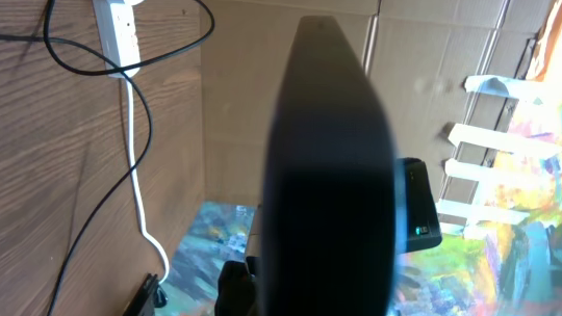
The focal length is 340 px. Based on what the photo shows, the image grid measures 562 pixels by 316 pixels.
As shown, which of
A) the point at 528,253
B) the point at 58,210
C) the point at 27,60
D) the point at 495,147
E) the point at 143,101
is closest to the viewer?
the point at 27,60

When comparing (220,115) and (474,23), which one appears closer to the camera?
(474,23)

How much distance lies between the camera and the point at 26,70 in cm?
36.0

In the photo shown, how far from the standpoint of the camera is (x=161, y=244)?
761 millimetres

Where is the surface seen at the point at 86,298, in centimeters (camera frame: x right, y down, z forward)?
(-28.3, 20.6, 49.7)

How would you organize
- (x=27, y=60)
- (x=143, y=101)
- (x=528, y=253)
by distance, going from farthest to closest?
(x=528, y=253), (x=143, y=101), (x=27, y=60)

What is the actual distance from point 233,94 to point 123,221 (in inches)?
19.27

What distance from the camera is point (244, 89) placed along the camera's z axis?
0.948 metres

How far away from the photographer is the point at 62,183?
0.428 metres

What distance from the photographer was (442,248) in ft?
3.628

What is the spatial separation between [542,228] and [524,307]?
35.9 cm

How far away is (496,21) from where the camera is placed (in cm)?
81.2

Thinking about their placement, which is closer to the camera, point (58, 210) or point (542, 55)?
point (58, 210)

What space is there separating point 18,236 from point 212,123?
2.173 ft

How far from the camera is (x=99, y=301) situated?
0.528m

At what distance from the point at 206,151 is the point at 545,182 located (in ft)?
3.381

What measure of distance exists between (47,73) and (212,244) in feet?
2.909

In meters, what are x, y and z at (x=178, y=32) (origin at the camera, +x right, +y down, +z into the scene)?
(-0.220, -0.270, 0.748)

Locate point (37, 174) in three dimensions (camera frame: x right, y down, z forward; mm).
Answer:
(-269, 18, 385)

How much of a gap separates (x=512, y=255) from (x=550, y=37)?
0.700 m

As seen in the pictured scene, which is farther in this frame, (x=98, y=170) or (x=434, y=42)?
(x=434, y=42)

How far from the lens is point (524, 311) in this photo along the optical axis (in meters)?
1.187

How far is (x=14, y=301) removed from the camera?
1.201 ft
